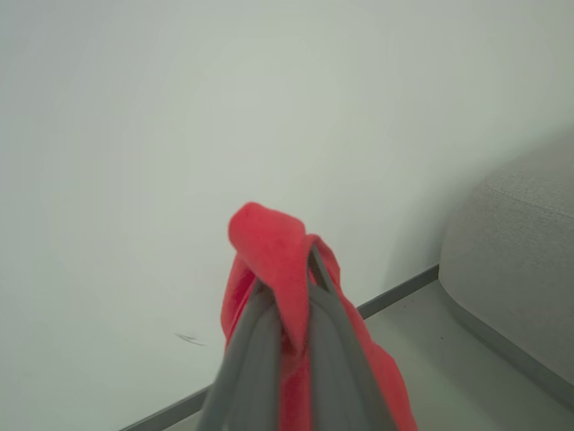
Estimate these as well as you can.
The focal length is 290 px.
Find the depth of pixel <540, 242>.
1: 31.4 inches 2: 14.5 inches 3: 68.0 inches
2
Find the depth of pixel <202, 23>.
1: 11.9 inches 2: 6.8 inches 3: 3.9 inches
1
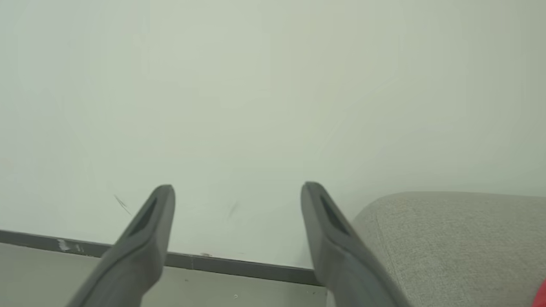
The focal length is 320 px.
Find the depth of pixel <191, 42>.
1: 20.5 inches 2: 30.3 inches 3: 44.8 inches 4: 13.9 inches
1
Find the depth of pixel <10, 271>.
1: 13.2 inches 2: 26.8 inches 3: 54.3 inches
2
